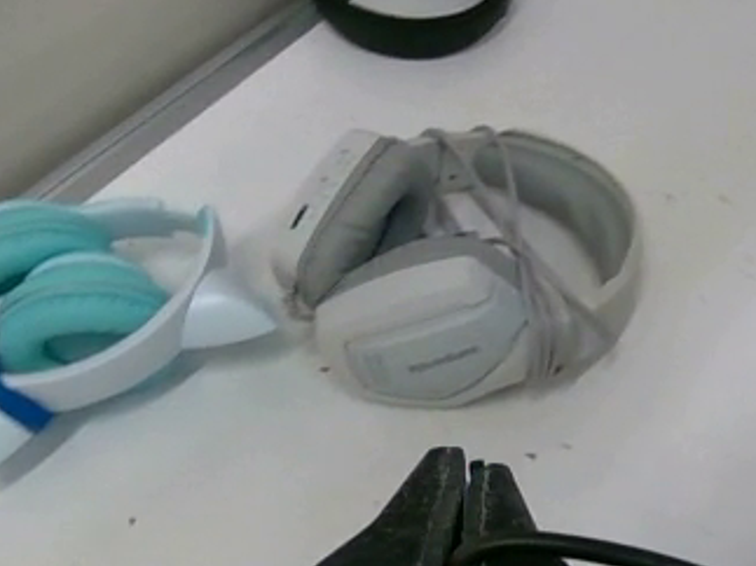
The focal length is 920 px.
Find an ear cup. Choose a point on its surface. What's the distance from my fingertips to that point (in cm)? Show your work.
Where the fingertips would meet: pixel (465, 480), depth ≈ 14.9 cm
Ear cup: pixel (85, 300), depth ≈ 45.3 cm
Ahead = object depth - fingertip depth = 45.3 - 14.9 = 30.4 cm
Right of the fingertips ≈ -20.1 cm
Down from the fingertips ≈ -5.5 cm
Total distance = √(ahead² + right² + down²) = √(30.4² + (-20.1)² + (-5.5)²) = 36.9 cm
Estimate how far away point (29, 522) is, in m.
0.468
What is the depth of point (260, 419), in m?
0.508
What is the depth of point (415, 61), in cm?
66.9
